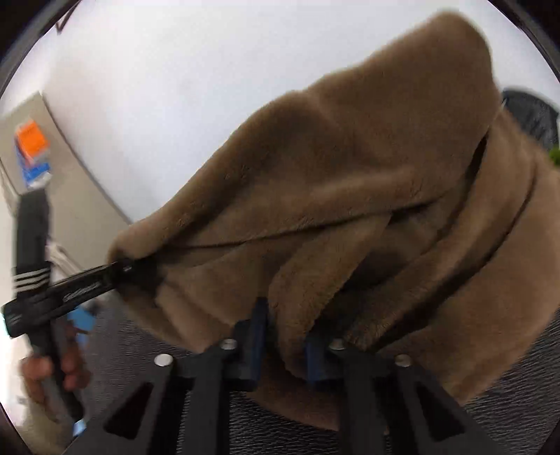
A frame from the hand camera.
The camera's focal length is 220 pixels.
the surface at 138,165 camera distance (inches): 31.3
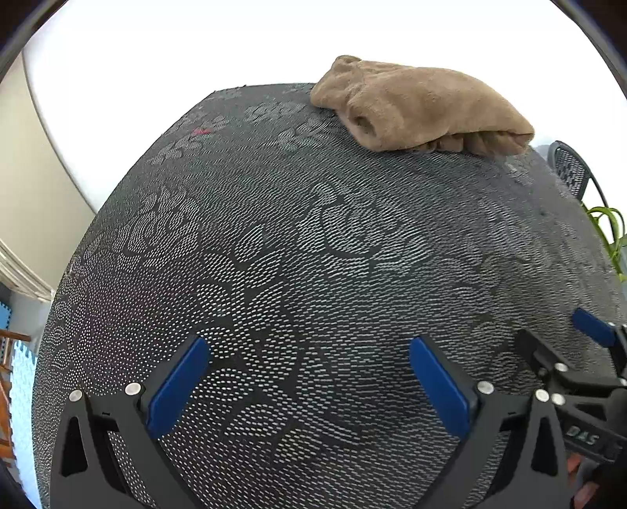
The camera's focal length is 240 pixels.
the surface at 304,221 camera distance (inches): 6.5
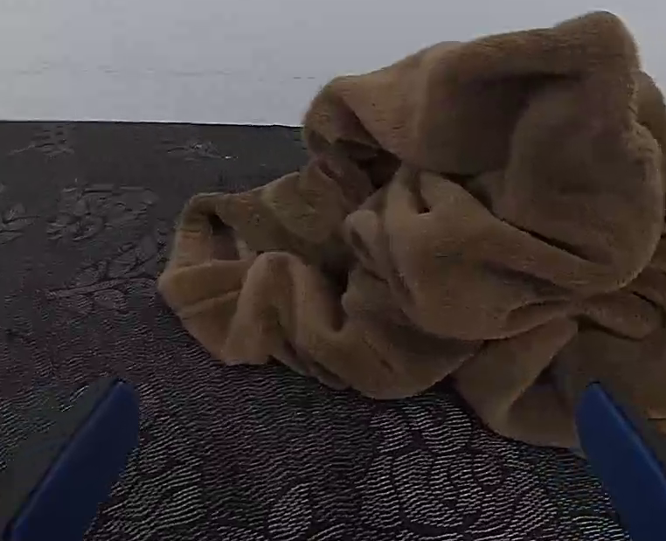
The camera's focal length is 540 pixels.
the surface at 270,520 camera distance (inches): 8.6
